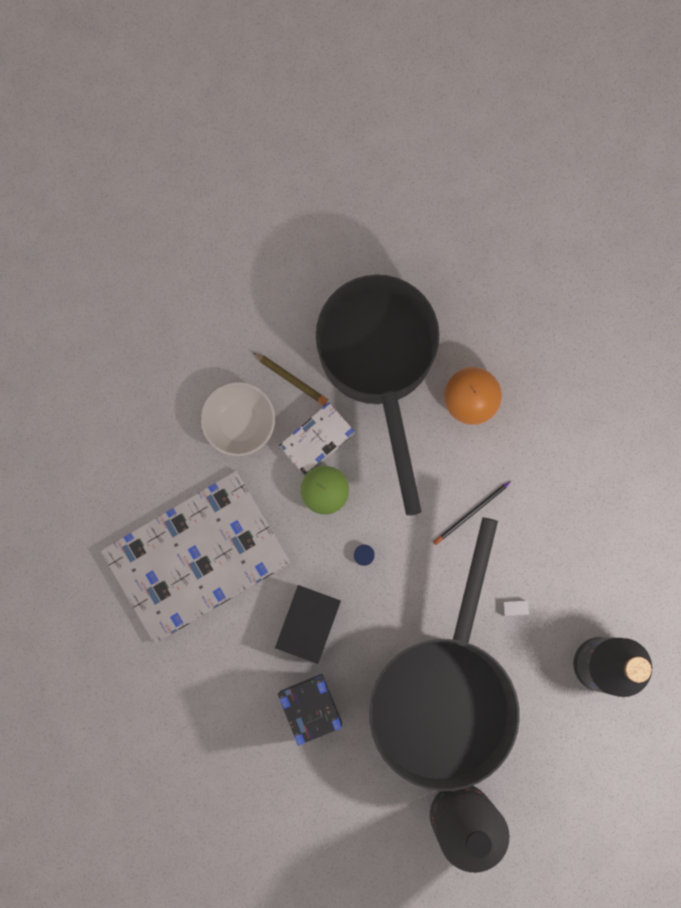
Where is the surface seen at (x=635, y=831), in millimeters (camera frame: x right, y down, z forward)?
(408, 522, 2256)

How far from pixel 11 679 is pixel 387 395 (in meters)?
0.659

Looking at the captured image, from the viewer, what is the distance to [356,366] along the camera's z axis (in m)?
2.322

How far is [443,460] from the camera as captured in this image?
2311 millimetres

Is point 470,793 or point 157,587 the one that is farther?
point 157,587

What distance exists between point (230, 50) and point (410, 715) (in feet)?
3.252

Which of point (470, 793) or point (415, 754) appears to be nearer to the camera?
point (470, 793)

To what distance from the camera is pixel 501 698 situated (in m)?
2.272

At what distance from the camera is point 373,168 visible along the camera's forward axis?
2356mm

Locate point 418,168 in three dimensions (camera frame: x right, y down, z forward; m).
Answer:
(0.113, -0.412, 2.356)

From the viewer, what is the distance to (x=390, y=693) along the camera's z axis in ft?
7.458

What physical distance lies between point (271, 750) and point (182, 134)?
89.1 cm

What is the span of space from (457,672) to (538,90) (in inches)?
33.31

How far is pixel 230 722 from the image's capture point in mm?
2274

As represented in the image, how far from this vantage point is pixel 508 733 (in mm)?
2217

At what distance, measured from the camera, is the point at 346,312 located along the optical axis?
233.0 cm
